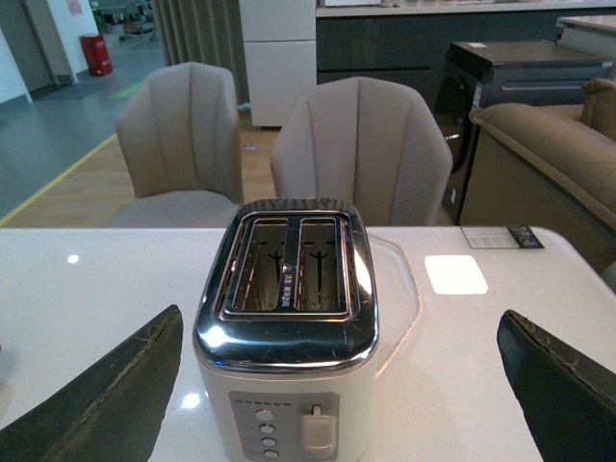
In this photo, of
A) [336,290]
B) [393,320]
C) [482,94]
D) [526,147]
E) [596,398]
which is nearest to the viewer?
[596,398]

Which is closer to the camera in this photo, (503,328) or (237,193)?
(503,328)

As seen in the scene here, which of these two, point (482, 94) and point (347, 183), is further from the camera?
point (482, 94)

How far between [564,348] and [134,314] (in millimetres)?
604

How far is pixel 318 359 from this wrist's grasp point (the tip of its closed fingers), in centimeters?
19.0

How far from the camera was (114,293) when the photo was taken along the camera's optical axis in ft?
2.06

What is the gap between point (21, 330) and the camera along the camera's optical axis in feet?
1.84

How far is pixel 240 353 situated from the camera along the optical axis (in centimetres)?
28.3

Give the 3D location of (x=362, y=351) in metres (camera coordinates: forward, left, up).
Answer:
(0.285, -0.040, -0.087)

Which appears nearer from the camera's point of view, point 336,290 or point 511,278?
point 336,290

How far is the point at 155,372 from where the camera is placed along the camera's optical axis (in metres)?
0.08

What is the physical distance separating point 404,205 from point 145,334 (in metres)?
1.10

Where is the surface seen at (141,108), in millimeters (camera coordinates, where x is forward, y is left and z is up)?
(1366, 596, 456)

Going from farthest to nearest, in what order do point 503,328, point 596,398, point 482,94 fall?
point 482,94
point 503,328
point 596,398

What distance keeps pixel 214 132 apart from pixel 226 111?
0.321 ft

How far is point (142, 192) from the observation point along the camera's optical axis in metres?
1.50

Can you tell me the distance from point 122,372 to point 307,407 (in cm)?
24.8

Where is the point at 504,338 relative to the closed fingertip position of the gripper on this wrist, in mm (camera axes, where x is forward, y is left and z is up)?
(-3, -43, -4)

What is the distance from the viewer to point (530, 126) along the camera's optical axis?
135.8 centimetres

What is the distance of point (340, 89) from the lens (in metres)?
1.07

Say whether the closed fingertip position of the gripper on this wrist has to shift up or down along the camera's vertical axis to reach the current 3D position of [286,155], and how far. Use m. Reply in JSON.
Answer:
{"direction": "up", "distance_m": 0.239}

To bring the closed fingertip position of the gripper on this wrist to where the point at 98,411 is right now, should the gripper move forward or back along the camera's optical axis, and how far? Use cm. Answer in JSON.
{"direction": "back", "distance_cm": 3.5}

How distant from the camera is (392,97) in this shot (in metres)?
1.06

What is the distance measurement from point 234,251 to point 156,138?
3.946 feet

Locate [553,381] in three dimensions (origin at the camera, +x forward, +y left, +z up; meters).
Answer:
(0.080, -0.052, -0.031)

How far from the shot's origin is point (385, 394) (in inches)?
18.22

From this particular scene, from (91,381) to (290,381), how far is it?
225mm
